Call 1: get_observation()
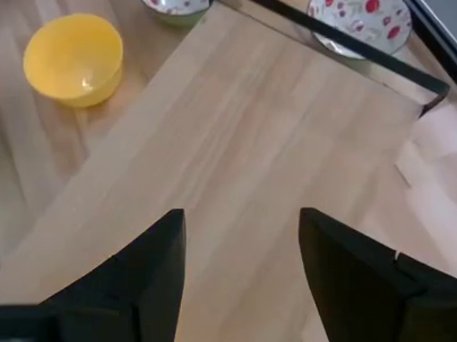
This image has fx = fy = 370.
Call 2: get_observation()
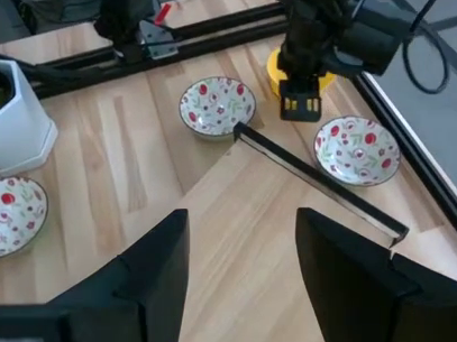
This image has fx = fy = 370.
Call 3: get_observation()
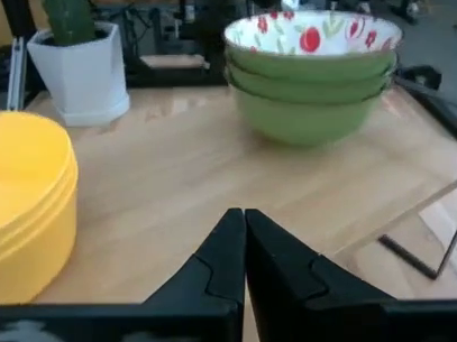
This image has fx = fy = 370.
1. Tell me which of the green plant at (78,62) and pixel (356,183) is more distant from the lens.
the green plant at (78,62)
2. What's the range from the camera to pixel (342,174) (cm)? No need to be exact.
26 centimeters
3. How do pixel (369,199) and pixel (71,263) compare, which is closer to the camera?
pixel (71,263)
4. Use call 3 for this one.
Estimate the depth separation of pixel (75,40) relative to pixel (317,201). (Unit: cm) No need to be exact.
32 centimeters
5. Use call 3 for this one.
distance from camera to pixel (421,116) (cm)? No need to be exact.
63 centimeters
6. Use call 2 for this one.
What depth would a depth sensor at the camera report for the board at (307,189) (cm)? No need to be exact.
40 centimeters
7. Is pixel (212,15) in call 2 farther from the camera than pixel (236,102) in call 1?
yes
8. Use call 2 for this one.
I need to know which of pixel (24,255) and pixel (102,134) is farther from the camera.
pixel (102,134)
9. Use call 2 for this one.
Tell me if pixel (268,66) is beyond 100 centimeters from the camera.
no
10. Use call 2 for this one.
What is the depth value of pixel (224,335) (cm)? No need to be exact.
33 centimeters
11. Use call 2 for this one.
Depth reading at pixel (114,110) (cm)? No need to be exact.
65 centimeters
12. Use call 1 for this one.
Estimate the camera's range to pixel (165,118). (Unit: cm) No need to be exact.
29 centimeters
